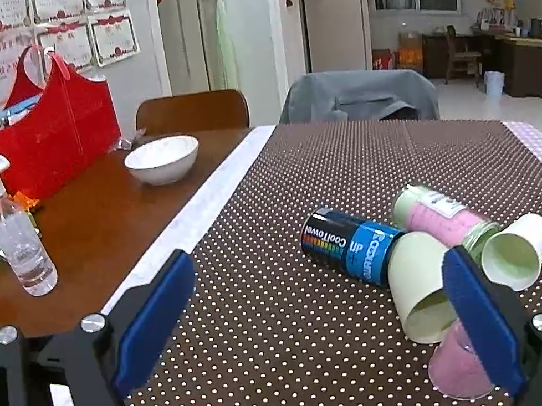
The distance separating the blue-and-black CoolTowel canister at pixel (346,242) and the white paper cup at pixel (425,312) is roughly 4 in.
